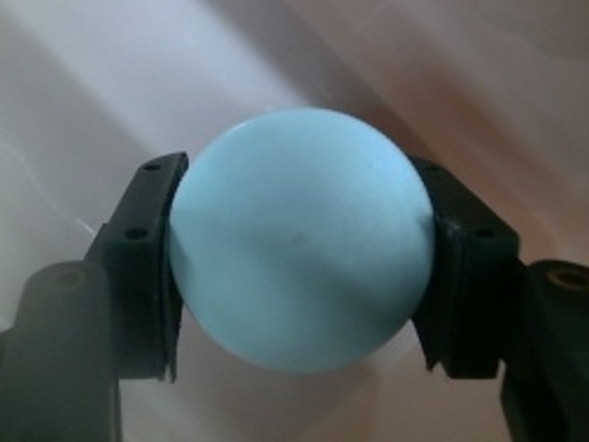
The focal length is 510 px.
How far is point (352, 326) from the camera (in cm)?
7.8
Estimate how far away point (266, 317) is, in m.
0.079
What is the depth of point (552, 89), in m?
0.155
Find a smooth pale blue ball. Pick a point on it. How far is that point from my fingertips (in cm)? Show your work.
Where the fingertips would meet: pixel (281, 191), depth ≈ 11.2 cm
Smooth pale blue ball: pixel (301, 236), depth ≈ 7.8 cm
Ahead = object depth − fingertip depth = 7.8 − 11.2 = -3.4 cm
Right of the fingertips ≈ 0.0 cm
Down from the fingertips ≈ 0.5 cm
Straight-line distance = √(ahead² + right² + down²) = √((-3.4)² + 0.0² + 0.5²) = 3.4 cm
